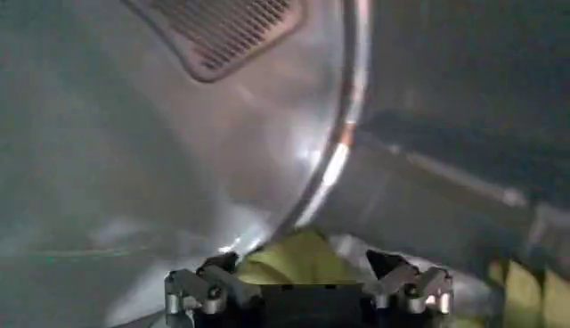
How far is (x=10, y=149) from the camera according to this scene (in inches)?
10.91

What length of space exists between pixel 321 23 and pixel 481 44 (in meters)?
0.176

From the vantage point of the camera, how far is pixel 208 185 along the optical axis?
39.6 centimetres

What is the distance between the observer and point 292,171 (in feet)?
1.443

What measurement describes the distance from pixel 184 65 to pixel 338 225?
0.944 feet

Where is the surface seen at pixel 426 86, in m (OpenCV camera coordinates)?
(0.167, -0.097, 0.348)

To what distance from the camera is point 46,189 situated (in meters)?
0.306

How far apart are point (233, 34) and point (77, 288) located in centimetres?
35.2

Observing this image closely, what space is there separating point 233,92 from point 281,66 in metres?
0.070

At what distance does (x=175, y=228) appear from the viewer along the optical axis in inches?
15.72

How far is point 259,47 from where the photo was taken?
0.352m

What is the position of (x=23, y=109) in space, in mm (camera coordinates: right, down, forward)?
(-244, -54, 271)

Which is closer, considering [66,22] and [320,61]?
[66,22]

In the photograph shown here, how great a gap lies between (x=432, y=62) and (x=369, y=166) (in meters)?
0.152

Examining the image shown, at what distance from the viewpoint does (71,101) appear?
11.39 inches

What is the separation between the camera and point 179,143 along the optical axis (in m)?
0.357

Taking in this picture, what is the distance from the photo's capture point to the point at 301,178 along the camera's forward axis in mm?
448

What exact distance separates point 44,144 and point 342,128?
354mm

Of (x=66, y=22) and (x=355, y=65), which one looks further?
(x=355, y=65)

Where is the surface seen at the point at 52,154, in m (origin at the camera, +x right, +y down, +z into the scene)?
(-0.239, -0.013, 0.297)
